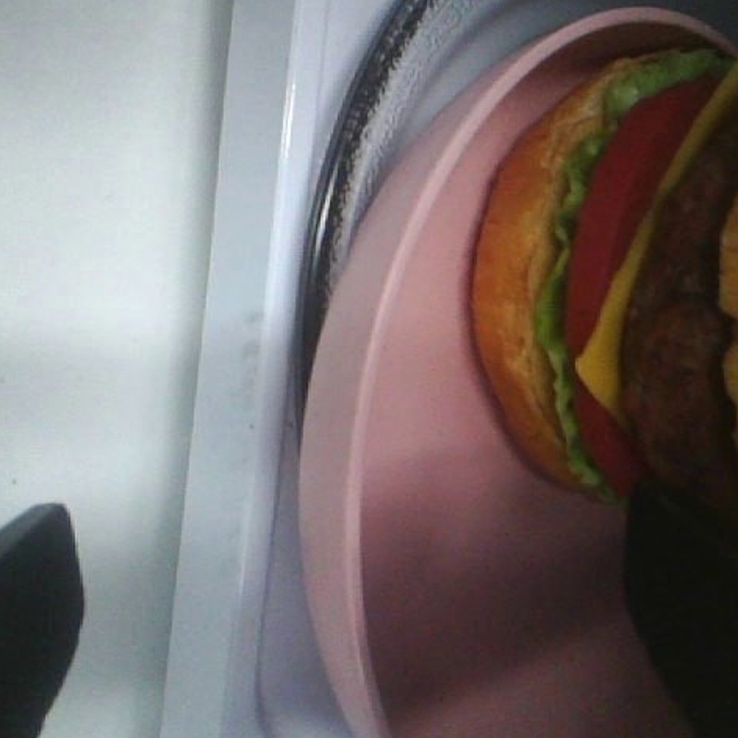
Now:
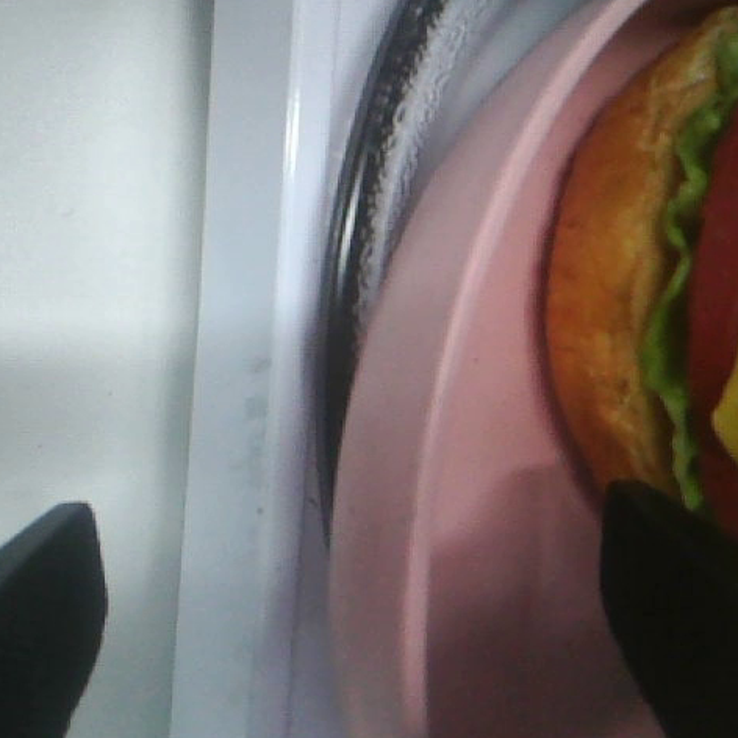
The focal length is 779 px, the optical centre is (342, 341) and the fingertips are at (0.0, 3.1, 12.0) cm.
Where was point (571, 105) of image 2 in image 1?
[492, 131]
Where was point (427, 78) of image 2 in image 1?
[388, 106]
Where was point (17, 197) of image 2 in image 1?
[71, 181]
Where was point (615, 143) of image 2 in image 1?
[527, 160]
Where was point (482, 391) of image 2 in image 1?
[422, 346]
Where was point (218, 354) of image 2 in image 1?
[221, 311]
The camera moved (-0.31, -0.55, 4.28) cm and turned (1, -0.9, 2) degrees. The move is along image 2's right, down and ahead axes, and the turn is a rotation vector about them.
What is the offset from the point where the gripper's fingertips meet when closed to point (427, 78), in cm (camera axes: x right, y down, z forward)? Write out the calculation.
Same point in image 1: (388, 106)
Lens distortion: small
Corrected for the turn = (388, 106) rotated by (-1, 0.9, -2) degrees = (392, 119)
Parallax in y = 119 - 78 = 41 px
Pixels from centre = 119 - 341 = -222 px
Depth = (focal length * move down - pixels from centre * move ahead) / parallax = (779 * (-0.55) - (-222) * 4.28) / 41 = (-428.45 - (-950.16)) / 41 = 521.71 / 41 = 12.7 cm
Right of the camera = (x - centre x) * depth / focal length = (427 - 342) * 12.7 / 779 = 1.4 cm
Down from the camera = (y - centre y) * depth / focal length = (78 - 341) * 12.7 / 779 = -4.3 cm
Offset = (right, down, depth) - fingertips = (1.4, -4.3, 12.7) - (0.0, 3.1, 12.0) = (1.4, -7.4, 0.7) cm
Between the fingers? no
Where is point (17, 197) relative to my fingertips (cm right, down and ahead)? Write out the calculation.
Same point in image 1: (71, 181)
Lens distortion: small
Corrected for the turn = (71, 181) rotated by (-1, 0.9, -2) degrees = (80, 205)
Parallax in x = 80 - 17 = 63 px
Pixels from centre = 80 - 342 = -262 px
Depth = (focal length * move right - pixels from centre * move ahead) / parallax = (779 * (-0.31) - (-262) * 4.28) / 63 = (-241.49 - (-1121.36)) / 63 = 879.87 / 63 = 14.0 cm
Right of the camera = (x - centre x) * depth / focal length = (17 - 342) * 14.0 / 779 = -5.8 cm
Down from the camera = (y - centre y) * depth / focal length = (197 - 341) * 14.0 / 779 = -2.6 cm
Offset = (right, down, depth) - fingertips = (-5.8, -2.6, 14.0) - (0.0, 3.1, 12.0) = (-5.8, -5.7, 2.0) cm
Between the fingers? no
